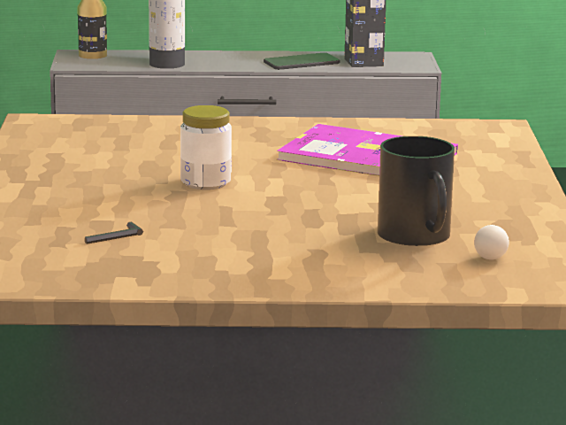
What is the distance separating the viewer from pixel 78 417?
324.3cm

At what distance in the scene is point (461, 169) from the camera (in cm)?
229.7

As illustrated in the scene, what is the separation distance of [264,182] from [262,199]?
66mm

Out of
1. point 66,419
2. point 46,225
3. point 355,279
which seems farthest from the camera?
point 66,419

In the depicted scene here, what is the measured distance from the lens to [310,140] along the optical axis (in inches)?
93.06

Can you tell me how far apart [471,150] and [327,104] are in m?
1.310

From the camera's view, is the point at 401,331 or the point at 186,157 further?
the point at 401,331

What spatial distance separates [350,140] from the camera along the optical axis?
7.765ft

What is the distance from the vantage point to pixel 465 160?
7.655 ft

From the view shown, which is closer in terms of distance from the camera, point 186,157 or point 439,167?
point 439,167

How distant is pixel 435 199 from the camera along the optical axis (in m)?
2.009

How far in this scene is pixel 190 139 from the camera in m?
2.178

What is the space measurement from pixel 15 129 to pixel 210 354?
46.61 inches

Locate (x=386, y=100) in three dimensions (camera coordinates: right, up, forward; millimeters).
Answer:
(221, 237, 3668)

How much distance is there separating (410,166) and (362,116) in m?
1.693

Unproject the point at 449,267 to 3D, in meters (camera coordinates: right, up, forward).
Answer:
(0.189, -0.063, 1.959)

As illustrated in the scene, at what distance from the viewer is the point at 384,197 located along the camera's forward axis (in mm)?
2027
